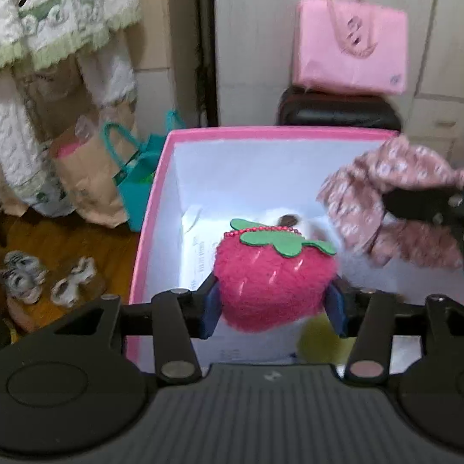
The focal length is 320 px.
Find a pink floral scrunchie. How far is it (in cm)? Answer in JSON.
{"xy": [351, 195], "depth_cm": 17.2}
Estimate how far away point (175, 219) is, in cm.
26.6
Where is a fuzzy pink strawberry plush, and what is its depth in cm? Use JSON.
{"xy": [274, 276], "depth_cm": 13.2}
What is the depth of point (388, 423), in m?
0.041
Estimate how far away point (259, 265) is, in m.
0.136
